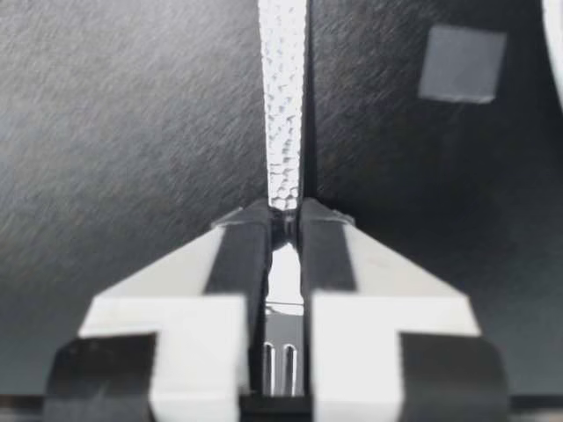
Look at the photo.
Q1. What's the actual width across the grey square located at <462, 64> in cm? Just the number.
A1. 1.7

Q2. how far away is the grey square located at <462, 64> from the camera in this shot
Give it in cm. Just the number.
A2. 12.8

